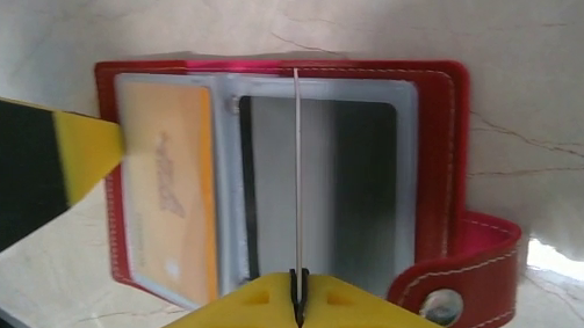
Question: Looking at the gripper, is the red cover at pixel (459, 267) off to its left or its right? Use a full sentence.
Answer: Measured against the claw, the red cover lies right.

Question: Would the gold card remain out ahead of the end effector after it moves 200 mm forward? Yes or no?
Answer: No

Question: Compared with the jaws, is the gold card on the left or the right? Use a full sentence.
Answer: With the gripper as reference, the gold card sits to the left.

